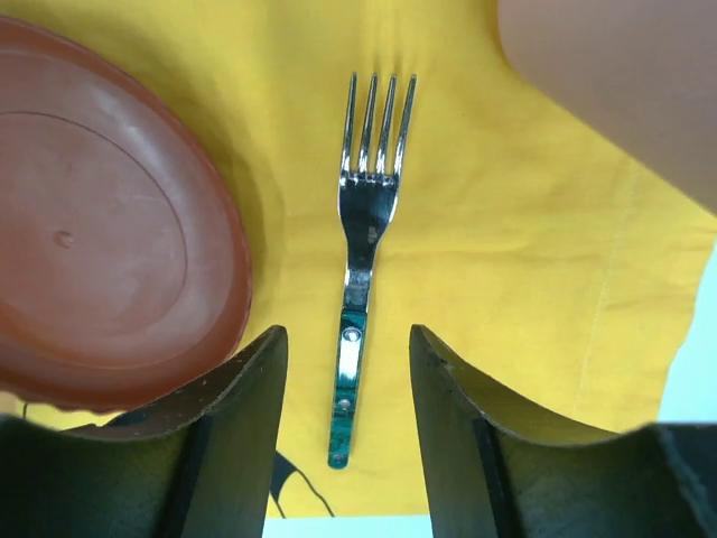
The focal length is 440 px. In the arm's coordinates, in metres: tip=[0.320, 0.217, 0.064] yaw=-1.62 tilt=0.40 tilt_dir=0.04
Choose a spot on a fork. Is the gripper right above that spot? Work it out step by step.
Fork: pixel (366, 193)
Spot straight below the gripper: (352, 269)
Offset right in the picture ≈ 0.005 m
Offset up in the picture ≈ 0.034 m
Picture right, in the arm's axes = (cos(yaw), sin(yaw)) = (cos(-1.62), sin(-1.62)) = (-0.049, -0.999)
Picture up, in the arm's axes = (-sin(yaw), cos(yaw)) = (0.999, -0.049)
Move = offset right × picture right + offset up × picture up = 0.005 × (-0.049, -0.999) + 0.034 × (0.999, -0.049) = (0.034, -0.007) m
Target = tip + move = (0.320, 0.217) + (0.034, -0.007) = (0.354, 0.210) m
Length of the move = √(0.034² + (-0.007)²) = 0.035 m
Lined up (within 0.02 m)? 0.035 ≥ 0.02, so no
